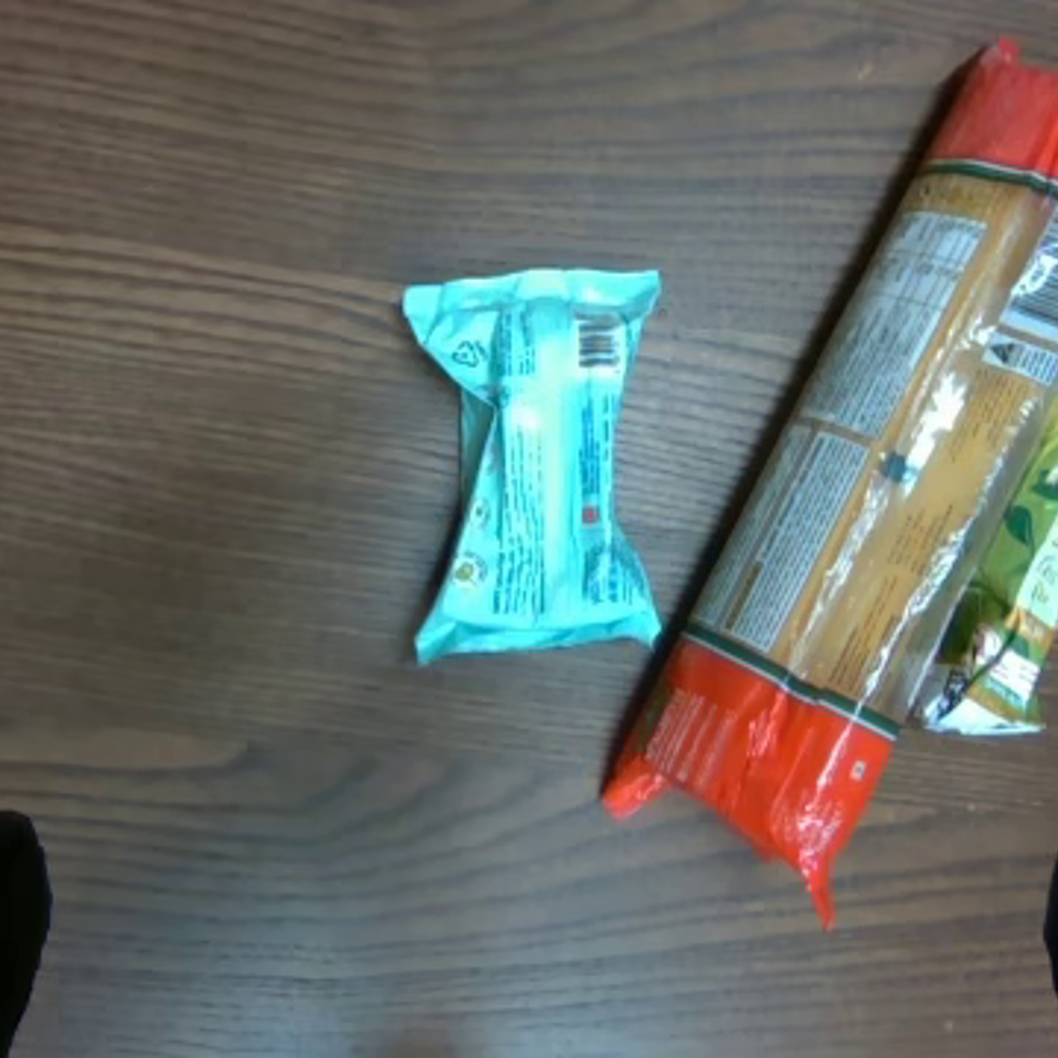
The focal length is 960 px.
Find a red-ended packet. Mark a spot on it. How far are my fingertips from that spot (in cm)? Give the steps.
Where the fingertips would meet: pixel (522, 869), depth: about 9.5 cm
Red-ended packet: pixel (800, 656), depth: about 29.9 cm
Ahead = object depth - fingertip depth = 29.9 - 9.5 = 20.4 cm
Right of the fingertips: about 8.5 cm
Down from the fingertips: about 0.5 cm
Total distance = sqrt(ahead^2 + right^2 + down^2) = sqrt(20.4^2 + 8.5^2 + 0.5^2) = 22.1 cm
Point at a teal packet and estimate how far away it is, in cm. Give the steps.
Location: (533, 333)
Edges: (531, 271), (544, 647)
Apparent size = sqrt((544 - 531)^2 + (647 - 271)^2) = 376 px
Physical size: about 12.4 cm
Distance from the camera = focal length * physical size / apparent size = 960 * 12.4 / 376 = 31.7 cm
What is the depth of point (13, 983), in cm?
8.9
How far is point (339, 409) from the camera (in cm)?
32.8
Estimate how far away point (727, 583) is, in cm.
31.6
